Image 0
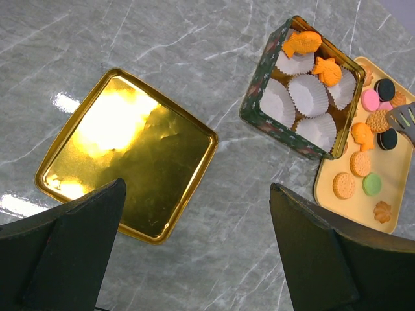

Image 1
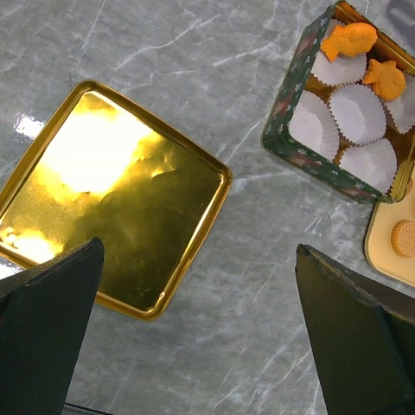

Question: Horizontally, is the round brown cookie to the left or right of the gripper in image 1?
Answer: right

